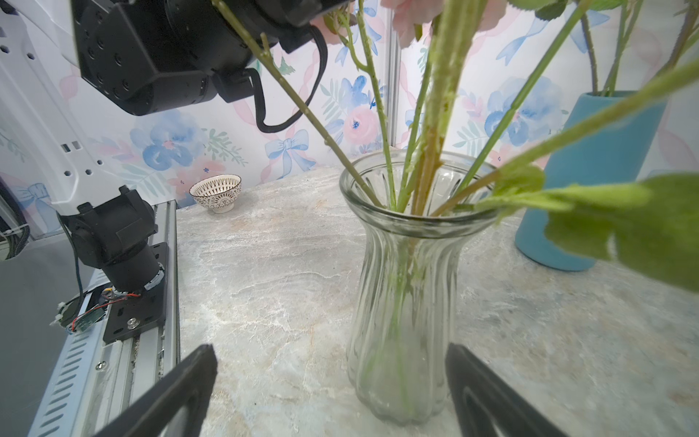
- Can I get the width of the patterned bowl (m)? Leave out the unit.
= 0.115
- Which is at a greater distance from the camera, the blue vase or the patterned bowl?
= patterned bowl
